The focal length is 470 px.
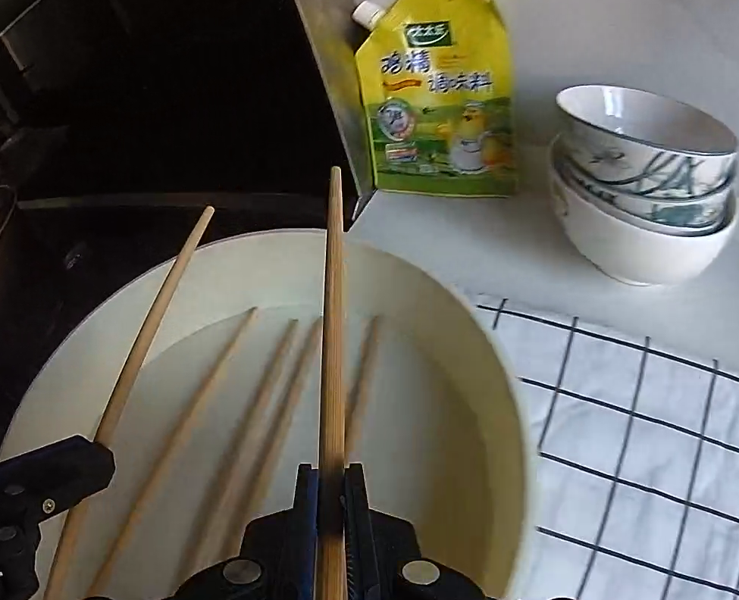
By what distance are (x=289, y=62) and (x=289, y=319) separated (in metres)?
0.19

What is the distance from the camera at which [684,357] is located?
224 mm

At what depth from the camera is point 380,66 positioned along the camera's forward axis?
34.6 centimetres

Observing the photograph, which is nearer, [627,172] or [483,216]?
[627,172]

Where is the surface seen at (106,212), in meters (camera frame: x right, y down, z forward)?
(-0.336, -0.126, 0.533)

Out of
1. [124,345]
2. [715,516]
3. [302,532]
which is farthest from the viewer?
[124,345]

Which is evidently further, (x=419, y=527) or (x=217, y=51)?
(x=217, y=51)

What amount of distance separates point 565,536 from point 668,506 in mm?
62

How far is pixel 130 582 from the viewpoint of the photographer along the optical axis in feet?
0.63

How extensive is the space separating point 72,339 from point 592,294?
34.3 centimetres

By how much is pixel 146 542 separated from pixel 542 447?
0.22 meters

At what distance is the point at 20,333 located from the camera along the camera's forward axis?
265 millimetres

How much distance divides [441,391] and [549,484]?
0.08 metres

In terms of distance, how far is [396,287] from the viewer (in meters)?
0.24

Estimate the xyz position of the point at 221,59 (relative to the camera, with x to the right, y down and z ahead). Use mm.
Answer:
(-109, -195, 321)

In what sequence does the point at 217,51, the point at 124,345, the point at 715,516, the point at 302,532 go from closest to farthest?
the point at 302,532
the point at 715,516
the point at 124,345
the point at 217,51

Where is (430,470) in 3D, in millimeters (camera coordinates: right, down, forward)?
(30, 80, 210)

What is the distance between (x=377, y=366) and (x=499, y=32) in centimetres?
25.9

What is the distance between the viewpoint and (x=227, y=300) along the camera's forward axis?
29.7 centimetres

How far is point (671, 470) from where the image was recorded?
0.20 m

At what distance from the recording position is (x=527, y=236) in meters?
0.34

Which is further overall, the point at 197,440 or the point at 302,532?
the point at 197,440

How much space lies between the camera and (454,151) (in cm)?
36.1
